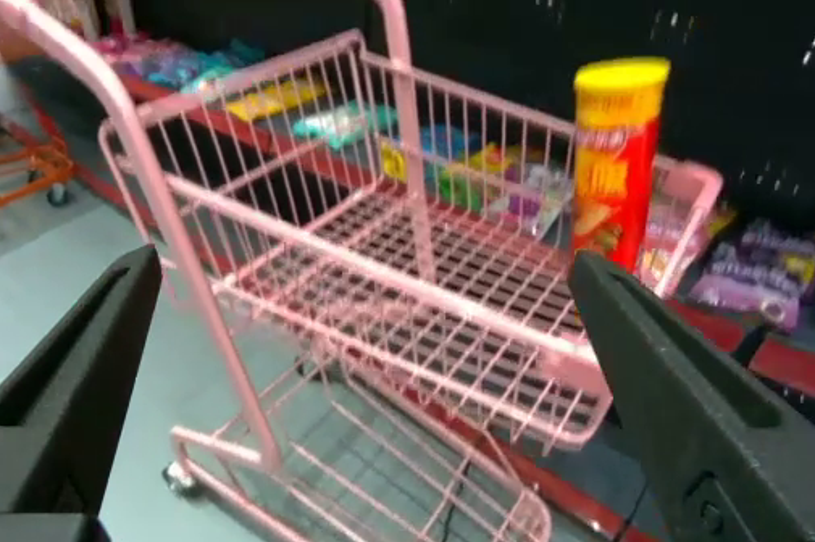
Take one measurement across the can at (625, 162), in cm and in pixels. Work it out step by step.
Actual size ≈ 6.2 cm
Endpoints: (576, 155), (653, 166)
Size in pixels = √((653 - 576)² + (166 - 155)²) = 78 px
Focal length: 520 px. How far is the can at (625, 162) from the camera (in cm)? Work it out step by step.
Distance = focal length · actual size / size in pixels = 520 · 6.2 / 78 = 41.3 cm
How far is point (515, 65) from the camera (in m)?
0.920
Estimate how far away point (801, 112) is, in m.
0.711
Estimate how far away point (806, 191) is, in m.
0.756
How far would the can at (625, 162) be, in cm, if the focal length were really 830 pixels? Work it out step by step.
Distance = focal length · actual size / size in pixels = 830 · 6.2 / 78 = 66.0 cm
